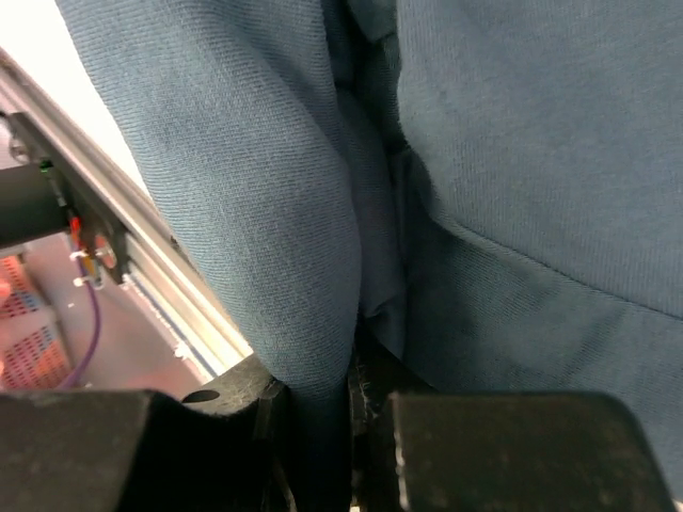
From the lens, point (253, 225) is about 77 millimetres away.
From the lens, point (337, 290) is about 86 millimetres away.
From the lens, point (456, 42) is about 80 millimetres away.
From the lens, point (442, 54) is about 80 millimetres away.
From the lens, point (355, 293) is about 91 millimetres away.
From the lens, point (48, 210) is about 352 millimetres away.
